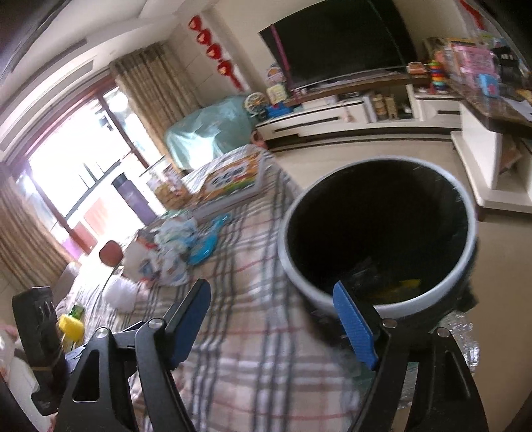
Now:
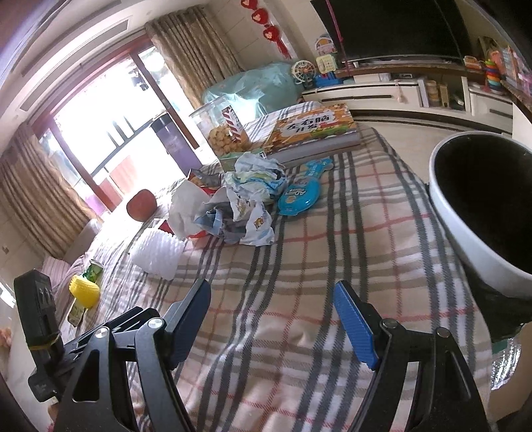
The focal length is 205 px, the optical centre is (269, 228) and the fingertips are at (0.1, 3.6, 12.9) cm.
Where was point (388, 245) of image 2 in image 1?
[245, 281]
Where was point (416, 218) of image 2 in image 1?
[264, 261]
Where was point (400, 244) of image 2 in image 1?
[252, 280]
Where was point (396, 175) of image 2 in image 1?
[269, 223]
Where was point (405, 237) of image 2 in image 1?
[255, 275]
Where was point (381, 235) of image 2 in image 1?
[243, 274]
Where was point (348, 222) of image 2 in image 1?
[226, 266]
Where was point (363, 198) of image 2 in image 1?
[239, 247]
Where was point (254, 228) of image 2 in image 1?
[167, 275]
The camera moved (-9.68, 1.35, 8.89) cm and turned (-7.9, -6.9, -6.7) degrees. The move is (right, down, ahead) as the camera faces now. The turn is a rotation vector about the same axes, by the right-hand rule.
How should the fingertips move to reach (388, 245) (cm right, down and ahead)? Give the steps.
Same point in image 1: (245, 281)
Lens distortion: too large to triangulate
Depth ≈ 14.1 cm
Right of the camera ≈ 9.3 cm
Down from the camera ≈ 1.3 cm
From the fingertips = (right, down, depth) − fingertips = (9.3, 1.3, 14.1) − (0.1, 3.6, 12.9) = (9.2, -2.3, 1.2) cm
If I closed now, would that point be between the fingertips? no
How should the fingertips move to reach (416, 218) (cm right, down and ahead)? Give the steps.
Same point in image 1: (264, 261)
Lens distortion: too large to triangulate
Depth ≈ 13.0 cm
Right of the camera ≈ 11.5 cm
Down from the camera ≈ -0.7 cm
From the fingertips = (right, down, depth) − fingertips = (11.5, -0.7, 13.0) − (0.1, 3.6, 12.9) = (11.4, -4.3, 0.1) cm
If I closed now, would that point be between the fingertips? no
